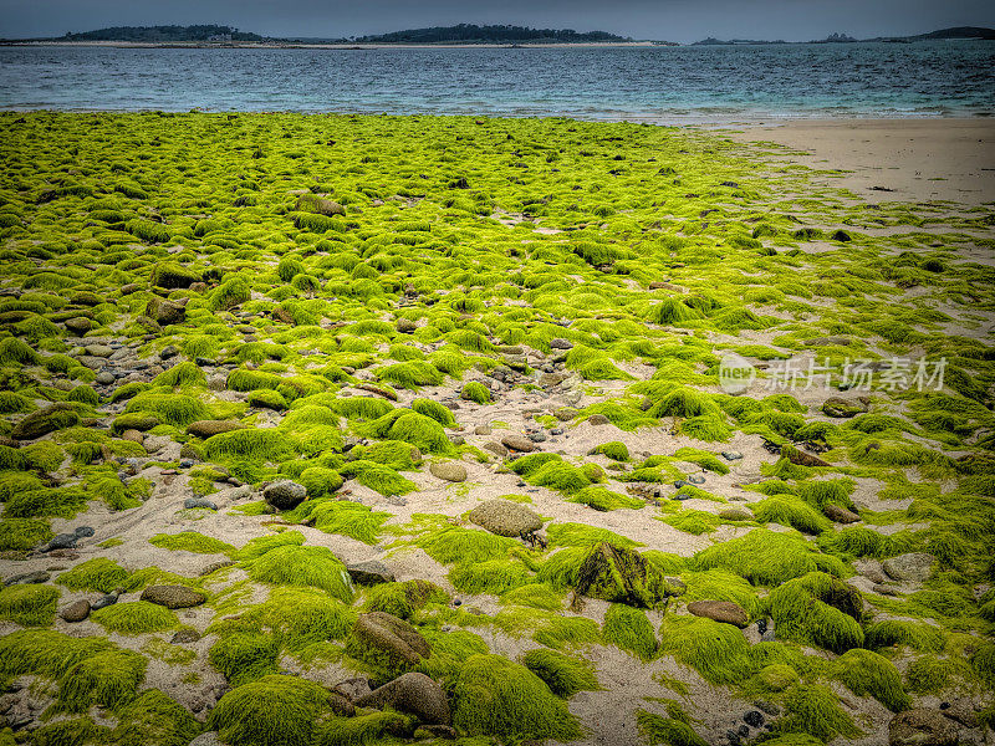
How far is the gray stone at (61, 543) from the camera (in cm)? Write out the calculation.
Opposite edges: (40, 549), (76, 544)
Real size ≈ 27.4 cm
Apparent size = √((76 - 40)² + (549 - 544)²) = 36 px
Focal length ≈ 540 px
Depth = focal length × real size / apparent size = 540 × 27.4 / 36 = 411.0 cm
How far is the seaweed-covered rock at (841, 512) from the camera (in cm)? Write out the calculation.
Opposite edges: (823, 507), (859, 520)
Real size ≈ 32.0 cm
Apparent size = √((859 - 823)² + (520 - 507)²) = 38 px
Depth = focal length × real size / apparent size = 540 × 32.0 / 38 = 454.7 cm
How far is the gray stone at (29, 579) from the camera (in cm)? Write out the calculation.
Opposite edges: (3, 579), (50, 575)
Real size ≈ 31.6 cm
Apparent size = √((50 - 3)² + (579 - 575)²) = 47 px
Depth = focal length × real size / apparent size = 540 × 31.6 / 47 = 363.1 cm
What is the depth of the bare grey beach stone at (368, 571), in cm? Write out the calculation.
Opposite edges: (351, 580), (393, 573)
Real size ≈ 30.4 cm
Apparent size = √((393 - 351)² + (580 - 573)²) = 43 px
Depth = focal length × real size / apparent size = 540 × 30.4 / 43 = 381.8 cm
